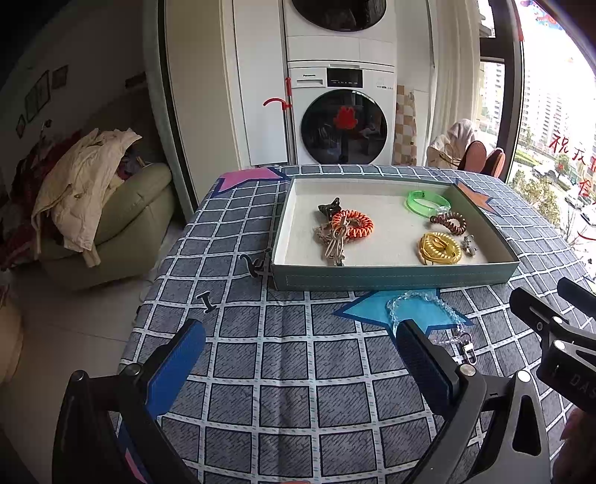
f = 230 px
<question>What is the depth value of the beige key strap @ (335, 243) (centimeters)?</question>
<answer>25.4 cm.</answer>
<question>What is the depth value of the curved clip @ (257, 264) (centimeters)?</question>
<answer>25.6 cm.</answer>
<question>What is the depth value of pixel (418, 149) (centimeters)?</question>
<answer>127.5 cm.</answer>
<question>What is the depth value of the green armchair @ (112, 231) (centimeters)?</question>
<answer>70.0 cm.</answer>
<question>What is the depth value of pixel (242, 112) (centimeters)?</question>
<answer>106.1 cm.</answer>
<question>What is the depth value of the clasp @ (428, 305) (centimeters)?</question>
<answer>19.6 cm.</answer>
